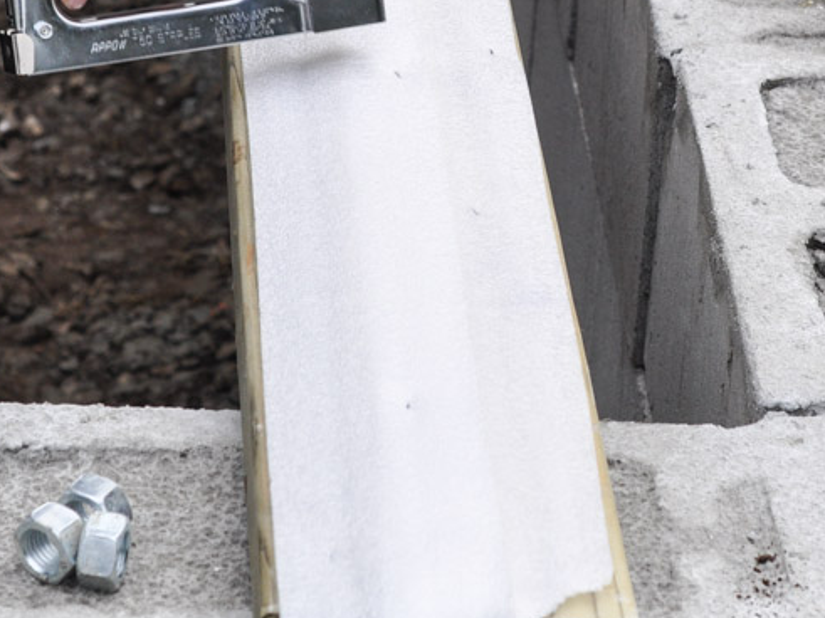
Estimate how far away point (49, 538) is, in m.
1.619
